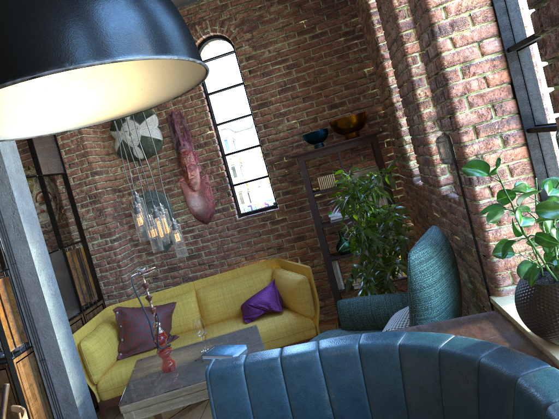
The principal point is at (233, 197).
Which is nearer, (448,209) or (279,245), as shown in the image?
(448,209)

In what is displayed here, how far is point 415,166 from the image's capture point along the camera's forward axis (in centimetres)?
368

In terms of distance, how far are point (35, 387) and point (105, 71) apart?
3.05 m

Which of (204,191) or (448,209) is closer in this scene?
(448,209)

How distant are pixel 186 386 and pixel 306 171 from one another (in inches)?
82.1

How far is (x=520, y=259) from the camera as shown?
6.78 feet

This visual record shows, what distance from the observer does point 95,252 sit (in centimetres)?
462

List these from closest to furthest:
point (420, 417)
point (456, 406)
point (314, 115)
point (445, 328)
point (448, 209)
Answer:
point (456, 406) → point (420, 417) → point (445, 328) → point (448, 209) → point (314, 115)

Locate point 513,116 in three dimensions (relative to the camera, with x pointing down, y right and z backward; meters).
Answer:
(-0.34, 1.17, -2.01)

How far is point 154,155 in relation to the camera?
478 centimetres

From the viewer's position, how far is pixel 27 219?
3500mm

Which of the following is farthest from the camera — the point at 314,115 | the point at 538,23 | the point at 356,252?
the point at 314,115

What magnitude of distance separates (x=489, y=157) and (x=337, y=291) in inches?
94.4

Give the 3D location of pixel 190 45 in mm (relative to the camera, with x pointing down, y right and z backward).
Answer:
(-276, -80, -874)

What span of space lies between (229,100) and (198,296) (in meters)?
1.91

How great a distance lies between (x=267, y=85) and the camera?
4.50 meters

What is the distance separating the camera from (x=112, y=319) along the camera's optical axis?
14.3 ft

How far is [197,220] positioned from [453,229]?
2.63 meters

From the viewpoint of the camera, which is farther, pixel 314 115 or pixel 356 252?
pixel 314 115

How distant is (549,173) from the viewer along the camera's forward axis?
1977 millimetres

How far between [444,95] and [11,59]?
192 centimetres

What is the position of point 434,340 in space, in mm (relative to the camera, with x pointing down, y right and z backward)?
(554, 780, -1863)

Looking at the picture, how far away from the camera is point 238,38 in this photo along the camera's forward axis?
14.8 feet
